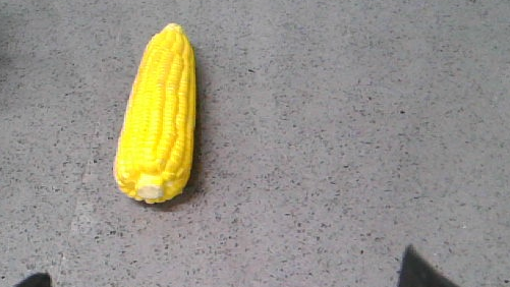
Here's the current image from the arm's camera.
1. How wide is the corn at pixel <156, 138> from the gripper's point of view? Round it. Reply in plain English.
The real width of the corn at pixel <156, 138> is roughly 0.05 m.
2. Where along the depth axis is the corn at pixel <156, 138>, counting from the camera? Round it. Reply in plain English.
The corn at pixel <156, 138> lies at roughly 0.32 m from the camera.
